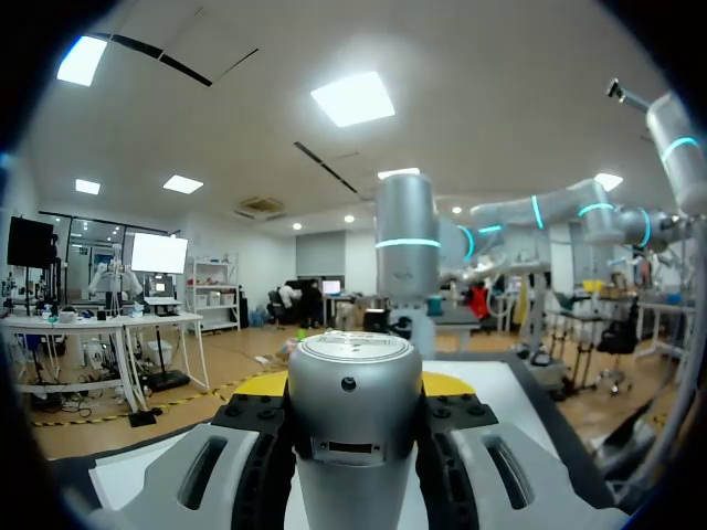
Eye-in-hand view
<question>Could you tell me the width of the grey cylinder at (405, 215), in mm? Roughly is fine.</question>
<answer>That'd be about 89 mm.</answer>
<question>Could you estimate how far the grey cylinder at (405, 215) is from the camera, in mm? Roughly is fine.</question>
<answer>The grey cylinder at (405, 215) sits about 320 mm away.</answer>
